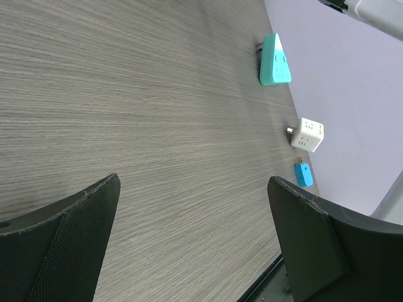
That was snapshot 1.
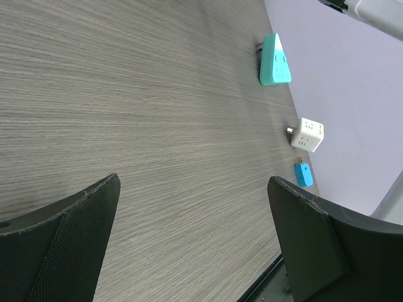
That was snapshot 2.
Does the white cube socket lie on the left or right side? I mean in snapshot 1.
right

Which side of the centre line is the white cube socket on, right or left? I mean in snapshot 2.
right

